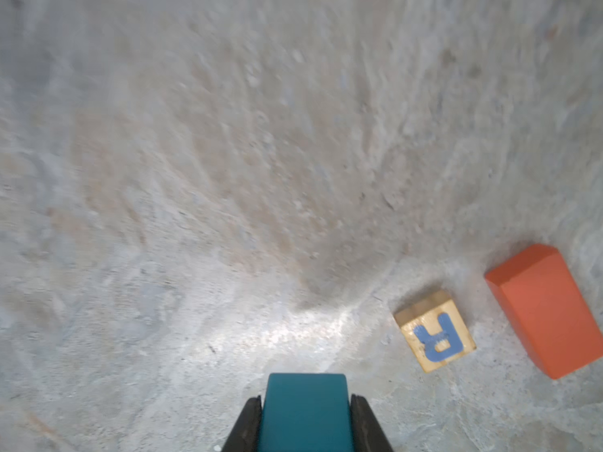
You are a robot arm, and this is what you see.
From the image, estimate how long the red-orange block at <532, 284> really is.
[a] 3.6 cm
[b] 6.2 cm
b
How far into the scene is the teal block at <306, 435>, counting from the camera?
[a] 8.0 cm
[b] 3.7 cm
a
